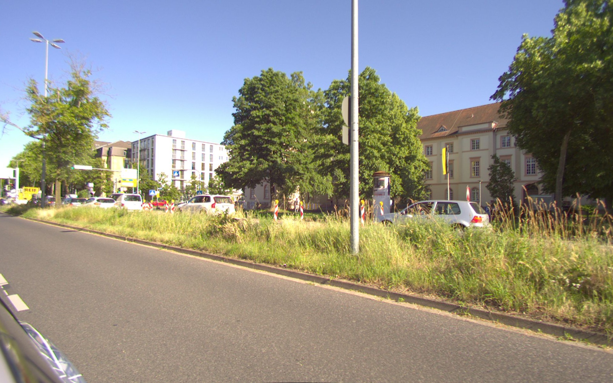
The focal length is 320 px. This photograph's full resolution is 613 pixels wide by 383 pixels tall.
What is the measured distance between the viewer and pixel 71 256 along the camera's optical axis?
26.8ft

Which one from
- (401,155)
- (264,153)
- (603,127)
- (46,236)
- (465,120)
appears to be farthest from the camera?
(465,120)

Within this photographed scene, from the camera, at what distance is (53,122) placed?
70.3 ft

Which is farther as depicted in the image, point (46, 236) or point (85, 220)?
point (85, 220)

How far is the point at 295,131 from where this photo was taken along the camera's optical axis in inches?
1451

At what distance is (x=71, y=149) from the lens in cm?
2166

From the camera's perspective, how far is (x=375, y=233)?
236 inches

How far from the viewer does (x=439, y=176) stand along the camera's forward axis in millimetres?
55071

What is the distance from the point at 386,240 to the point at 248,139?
32.0 metres

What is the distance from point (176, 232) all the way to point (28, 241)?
5732 mm

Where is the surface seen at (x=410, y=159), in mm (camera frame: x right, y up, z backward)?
(16444, 4549, -48044)

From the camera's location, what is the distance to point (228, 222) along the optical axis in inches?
334

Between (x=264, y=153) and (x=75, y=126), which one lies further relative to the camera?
(x=264, y=153)

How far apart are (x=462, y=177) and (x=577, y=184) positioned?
1257 inches

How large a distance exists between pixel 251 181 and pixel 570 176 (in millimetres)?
27798

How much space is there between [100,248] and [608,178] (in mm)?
26043

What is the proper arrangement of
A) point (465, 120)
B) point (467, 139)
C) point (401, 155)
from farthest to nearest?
point (465, 120), point (467, 139), point (401, 155)

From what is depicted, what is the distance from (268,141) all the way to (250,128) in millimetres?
2648

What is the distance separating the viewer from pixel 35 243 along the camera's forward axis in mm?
10897

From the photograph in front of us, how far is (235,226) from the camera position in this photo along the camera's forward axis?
8.01 metres

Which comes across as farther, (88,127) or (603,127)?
(88,127)

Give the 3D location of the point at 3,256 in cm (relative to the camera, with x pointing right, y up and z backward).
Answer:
(-780, -167, -832)

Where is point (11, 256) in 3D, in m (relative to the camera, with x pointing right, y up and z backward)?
(-7.58, -1.68, -8.33)
